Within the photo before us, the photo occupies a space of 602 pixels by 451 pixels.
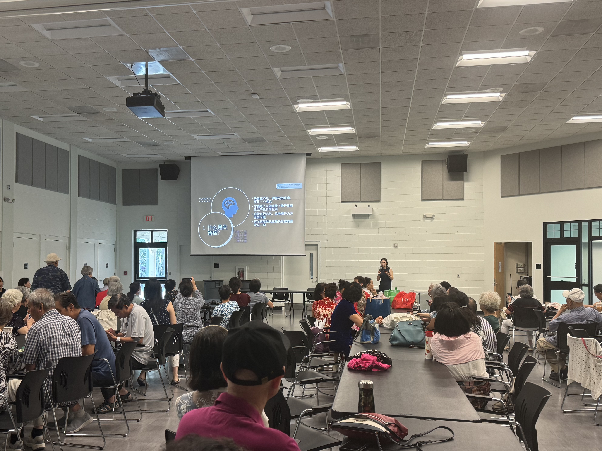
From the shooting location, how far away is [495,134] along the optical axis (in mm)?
12498

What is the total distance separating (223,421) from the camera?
151 centimetres

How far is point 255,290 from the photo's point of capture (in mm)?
8819

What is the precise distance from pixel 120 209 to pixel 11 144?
4872mm

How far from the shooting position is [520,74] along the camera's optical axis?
8.42 m

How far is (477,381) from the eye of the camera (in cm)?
406

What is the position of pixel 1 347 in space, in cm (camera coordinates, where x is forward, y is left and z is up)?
(352, 204, -83)

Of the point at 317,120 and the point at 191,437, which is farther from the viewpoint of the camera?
the point at 317,120

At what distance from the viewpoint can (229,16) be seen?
20.7ft

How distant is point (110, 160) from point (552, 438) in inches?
526

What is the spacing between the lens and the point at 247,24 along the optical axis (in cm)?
652

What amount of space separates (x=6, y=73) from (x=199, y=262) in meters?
8.16

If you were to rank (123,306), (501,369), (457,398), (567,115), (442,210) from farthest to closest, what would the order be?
1. (442,210)
2. (567,115)
3. (123,306)
4. (501,369)
5. (457,398)

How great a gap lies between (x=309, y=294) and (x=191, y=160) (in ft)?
15.6

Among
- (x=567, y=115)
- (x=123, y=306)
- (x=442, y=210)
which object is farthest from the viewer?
(x=442, y=210)

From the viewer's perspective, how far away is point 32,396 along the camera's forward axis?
3.51 meters

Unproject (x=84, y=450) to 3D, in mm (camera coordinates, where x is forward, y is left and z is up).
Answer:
(4139, 1730, -1804)

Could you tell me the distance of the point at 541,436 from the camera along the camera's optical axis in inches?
186

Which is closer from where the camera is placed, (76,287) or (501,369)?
(501,369)

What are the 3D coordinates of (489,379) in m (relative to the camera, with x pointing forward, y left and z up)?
(3.99, -1.38, -1.13)

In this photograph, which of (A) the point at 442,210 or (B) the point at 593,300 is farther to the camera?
(A) the point at 442,210

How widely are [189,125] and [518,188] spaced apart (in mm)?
8217

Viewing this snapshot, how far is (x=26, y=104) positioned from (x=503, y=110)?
8.84 metres
